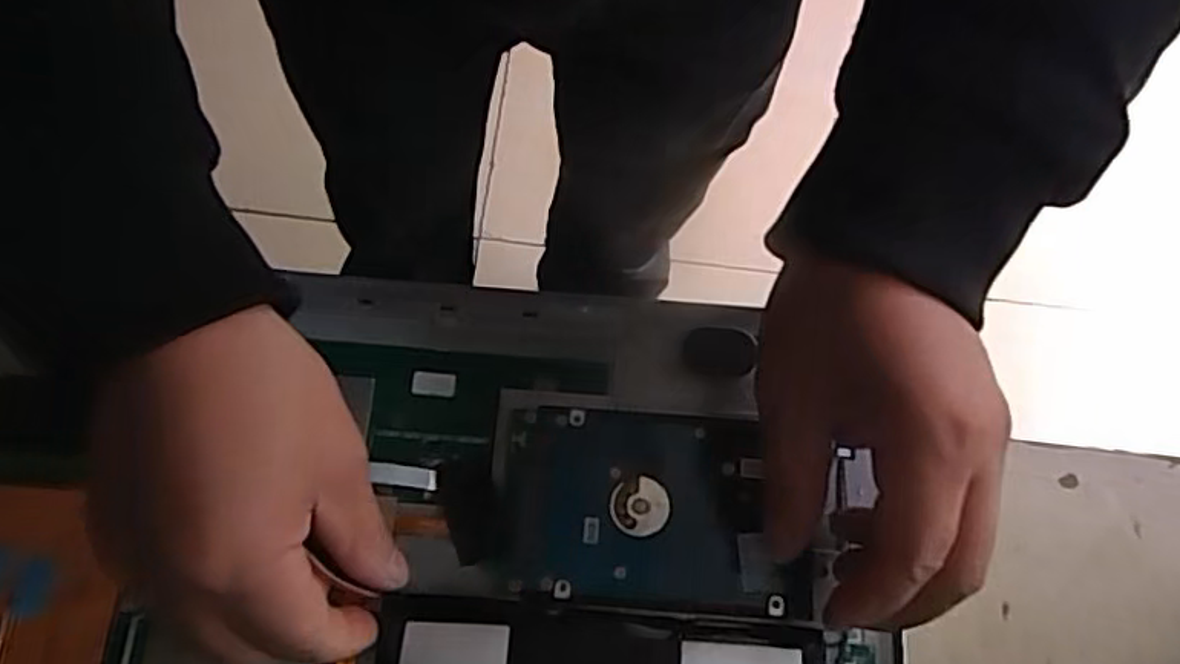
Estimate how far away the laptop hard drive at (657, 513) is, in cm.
31.5
